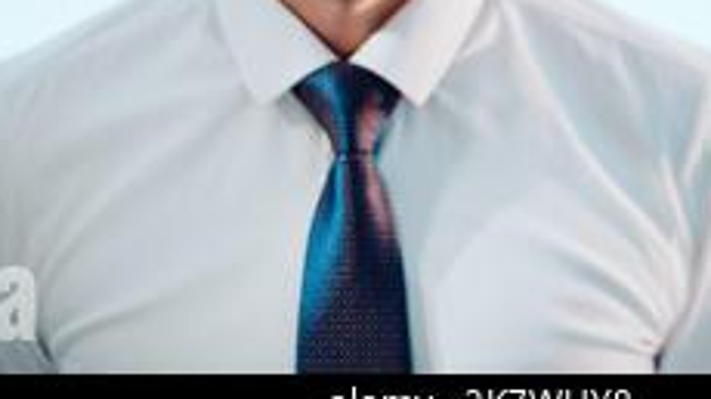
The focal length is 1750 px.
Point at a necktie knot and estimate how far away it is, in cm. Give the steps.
Position in the image: (347, 106)
Opposite edges: (313, 72), (378, 137)
Size in pixels = √((378 - 313)² + (137 - 72)²) = 92 px
Physical size ≈ 4.8 cm
Distance = focal length · physical size / size in pixels = 1750 · 4.8 / 92 = 91.3 cm
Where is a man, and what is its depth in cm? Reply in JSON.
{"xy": [360, 57], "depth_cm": 93.1}
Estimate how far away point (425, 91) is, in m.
0.93
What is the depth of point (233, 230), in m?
0.92
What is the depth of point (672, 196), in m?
0.93
